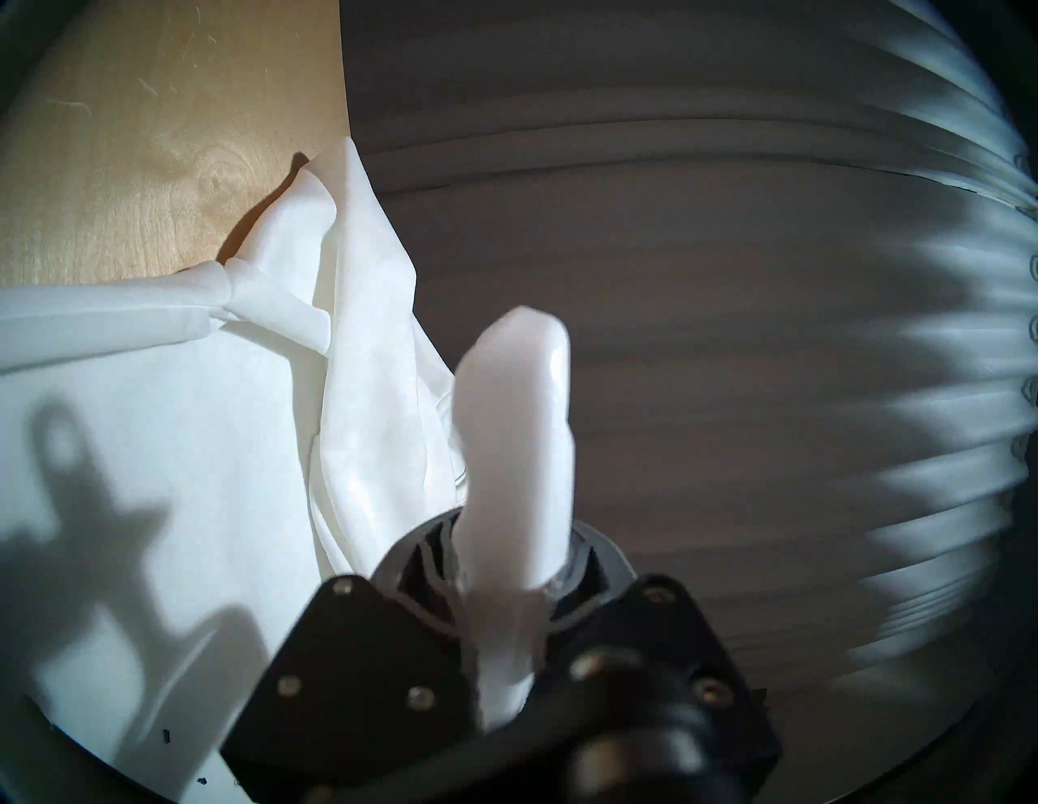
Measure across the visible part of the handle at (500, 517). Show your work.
True size ≈ 2.7 cm
Opposite edges: (458, 516), (572, 520)
Apparent size = √((572 − 458)² + (520 − 516)²) = 114 px
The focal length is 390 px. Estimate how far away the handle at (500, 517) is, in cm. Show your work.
Depth = focal length × true size / apparent size = 390 × 2.7 / 114 = 9.2 cm
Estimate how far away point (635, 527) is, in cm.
109.5
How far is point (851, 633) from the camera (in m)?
1.164
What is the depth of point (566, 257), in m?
0.905
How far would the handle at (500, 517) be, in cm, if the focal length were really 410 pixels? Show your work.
Depth = focal length × true size / apparent size = 410 × 2.7 / 114 = 9.7 cm
